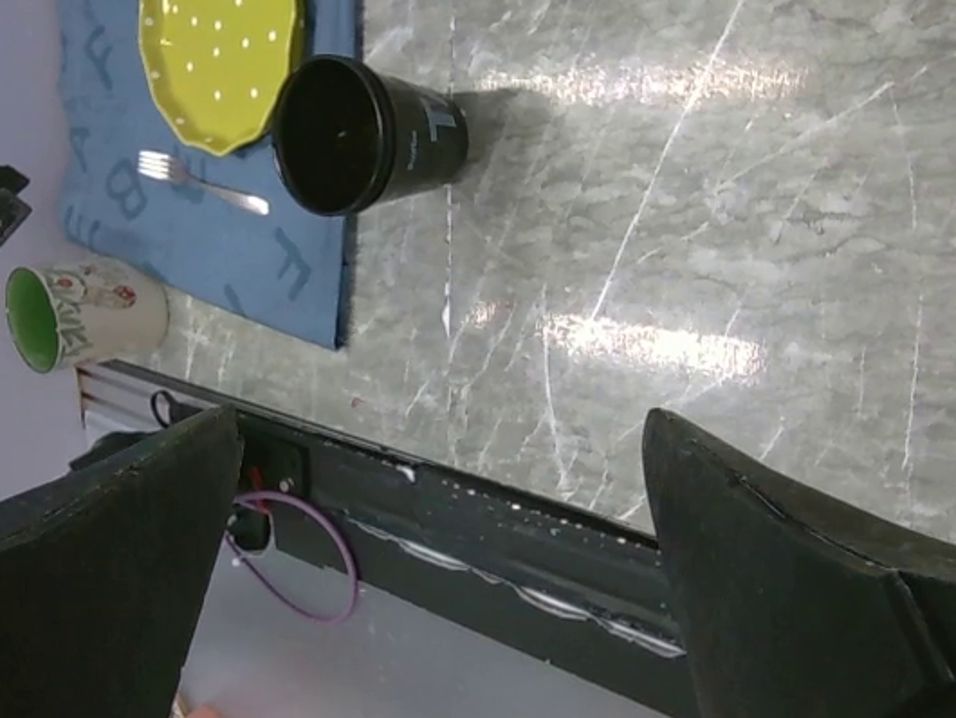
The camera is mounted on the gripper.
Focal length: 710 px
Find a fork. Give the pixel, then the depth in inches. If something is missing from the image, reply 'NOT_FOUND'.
(206, 181), 24.7 in

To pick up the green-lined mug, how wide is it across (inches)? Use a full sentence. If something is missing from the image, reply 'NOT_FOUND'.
The green-lined mug measures 3.7 in across.

